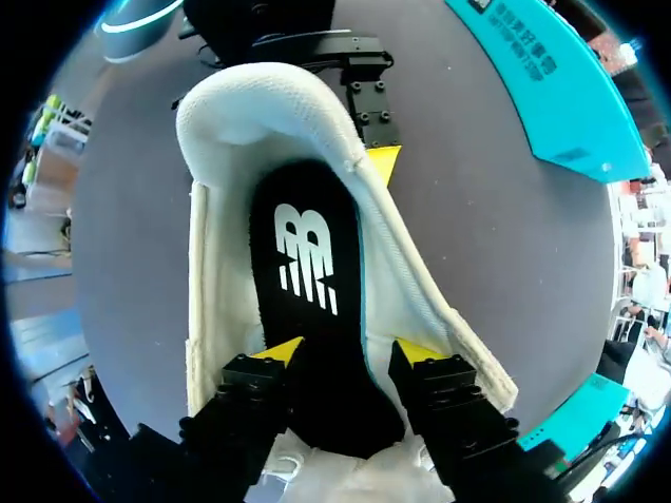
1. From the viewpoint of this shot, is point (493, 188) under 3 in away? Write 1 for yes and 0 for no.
0
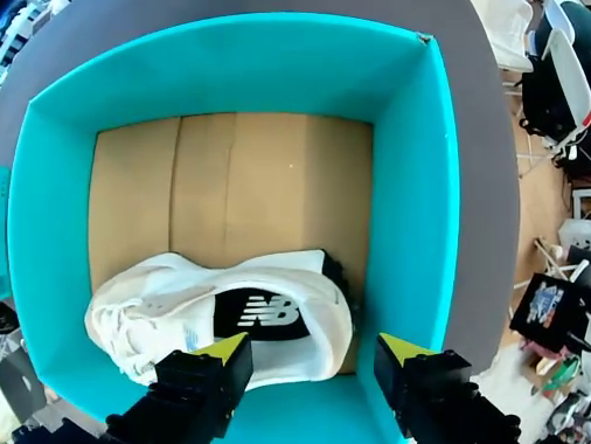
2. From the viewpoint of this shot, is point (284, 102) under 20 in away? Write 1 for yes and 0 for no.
1
